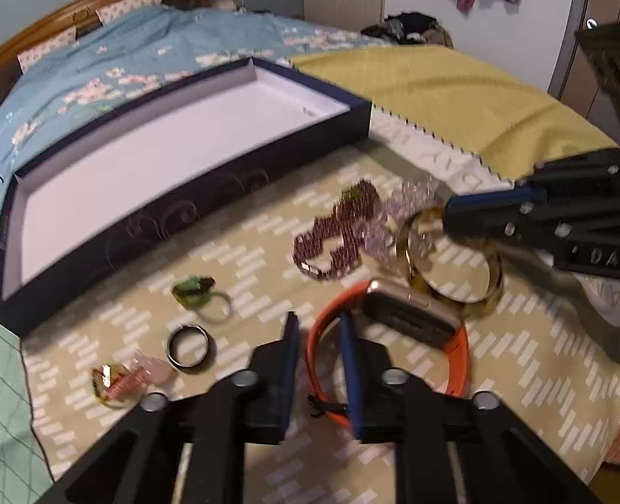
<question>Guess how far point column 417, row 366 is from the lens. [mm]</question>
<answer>~120 mm.</answer>
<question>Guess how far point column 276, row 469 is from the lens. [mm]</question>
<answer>~95 mm.</answer>
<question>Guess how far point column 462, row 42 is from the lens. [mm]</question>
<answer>~1220 mm.</answer>
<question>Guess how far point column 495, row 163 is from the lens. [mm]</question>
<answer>~207 mm.</answer>
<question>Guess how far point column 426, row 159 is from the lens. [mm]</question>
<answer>~209 mm.</answer>
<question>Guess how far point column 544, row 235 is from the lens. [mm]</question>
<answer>~100 mm.</answer>
